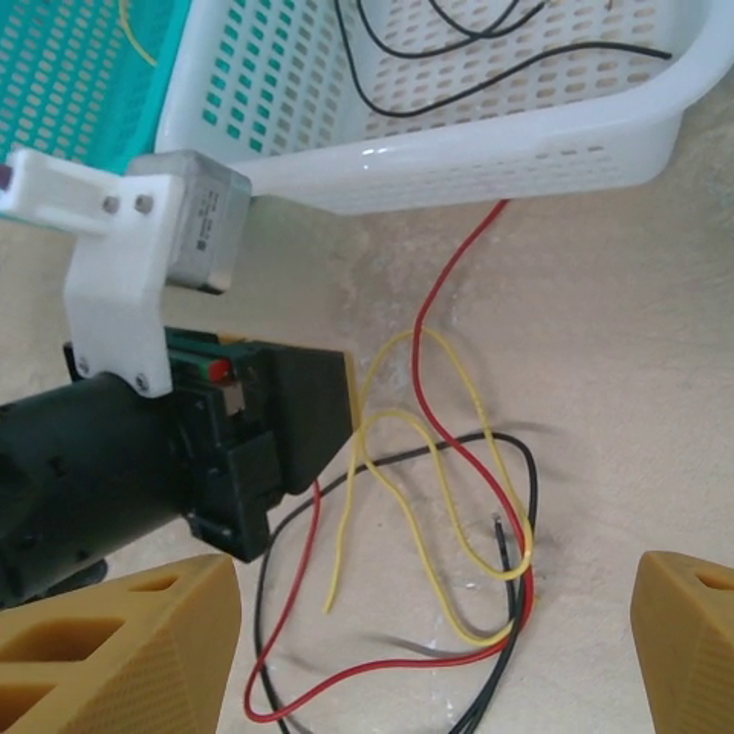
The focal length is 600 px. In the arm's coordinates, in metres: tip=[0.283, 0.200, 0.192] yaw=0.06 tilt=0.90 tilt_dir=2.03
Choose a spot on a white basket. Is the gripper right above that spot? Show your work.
White basket: at (262, 98)
Where the gripper would land: (635, 576)
Error right in the image ~ -0.161 m
Error up in the image ~ 0.252 m
Image right, in the arm's axes = (cos(yaw), sin(yaw)) = (cos(0.06), sin(0.06)) = (0.998, 0.060)
Image up, in the arm's axes = (-sin(yaw), cos(yaw)) = (-0.060, 0.998)
Move = error right * image right + error up * image up = -0.161 * (0.998, 0.060) + 0.252 * (-0.060, 0.998) = (-0.176, 0.242) m
Target = tip + move = (0.283, 0.200) + (-0.176, 0.242) = (0.107, 0.442) m
Distance to move = sqrt((-0.176)**2 + 0.242**2) = 0.299 m
Lined up (within 0.02 m)? 0.299 >= 0.02, so no
